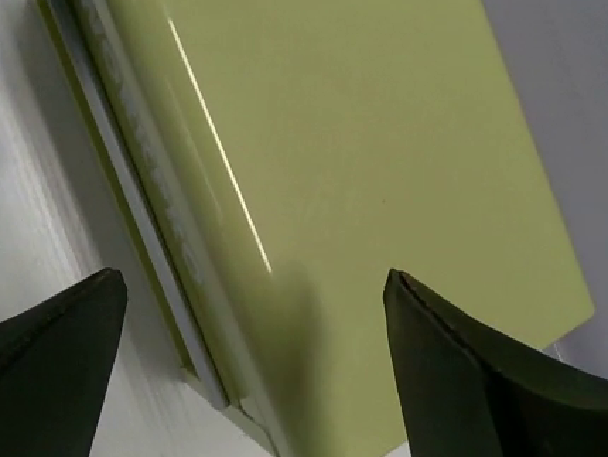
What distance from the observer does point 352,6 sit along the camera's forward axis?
0.202 metres

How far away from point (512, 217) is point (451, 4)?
87mm

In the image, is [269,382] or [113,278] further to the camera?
[269,382]

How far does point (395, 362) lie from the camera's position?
0.470 ft

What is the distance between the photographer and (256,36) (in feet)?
0.613

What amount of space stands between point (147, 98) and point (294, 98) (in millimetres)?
50

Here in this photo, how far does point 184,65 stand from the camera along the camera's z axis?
178mm

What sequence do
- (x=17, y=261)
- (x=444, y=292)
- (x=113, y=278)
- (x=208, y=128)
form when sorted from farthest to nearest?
(x=17, y=261)
(x=444, y=292)
(x=208, y=128)
(x=113, y=278)

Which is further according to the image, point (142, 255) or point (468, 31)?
point (142, 255)

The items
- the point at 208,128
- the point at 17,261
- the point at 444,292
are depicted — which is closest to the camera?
the point at 208,128

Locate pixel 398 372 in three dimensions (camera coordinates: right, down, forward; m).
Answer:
(0.024, 0.036, 0.141)

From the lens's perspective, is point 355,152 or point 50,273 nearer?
point 355,152

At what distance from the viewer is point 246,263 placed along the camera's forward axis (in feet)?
0.592

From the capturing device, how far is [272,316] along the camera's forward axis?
18.1 cm

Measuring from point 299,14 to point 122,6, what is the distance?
60mm

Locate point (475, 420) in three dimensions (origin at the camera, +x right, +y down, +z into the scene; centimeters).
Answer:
(2.7, 3.0, 8.8)

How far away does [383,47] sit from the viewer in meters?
0.206

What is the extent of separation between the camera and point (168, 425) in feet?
1.185

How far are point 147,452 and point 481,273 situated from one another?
0.255 meters

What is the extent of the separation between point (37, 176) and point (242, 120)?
0.217 metres

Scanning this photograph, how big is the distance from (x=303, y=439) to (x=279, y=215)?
74mm

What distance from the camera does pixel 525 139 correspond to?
0.750ft

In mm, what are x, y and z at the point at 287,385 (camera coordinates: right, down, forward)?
(-5, 51, 182)
